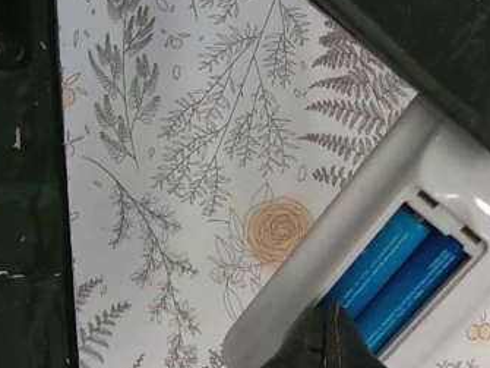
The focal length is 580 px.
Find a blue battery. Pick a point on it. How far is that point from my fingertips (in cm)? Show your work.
Where the fingertips would meet: pixel (325, 319), depth ~ 14.9 cm
Blue battery: pixel (439, 257), depth ~ 13.9 cm
Ahead = object depth - fingertip depth = 13.9 - 14.9 = -1.0 cm
Right of the fingertips ~ 2.8 cm
Down from the fingertips ~ -1.6 cm
Straight-line distance = sqrt(ahead**2 + right**2 + down**2) = sqrt((-1.0)**2 + 2.8**2 + (-1.6)**2) = 3.4 cm
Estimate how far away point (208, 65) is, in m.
0.324
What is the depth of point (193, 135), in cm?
32.1
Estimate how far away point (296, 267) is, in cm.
14.9
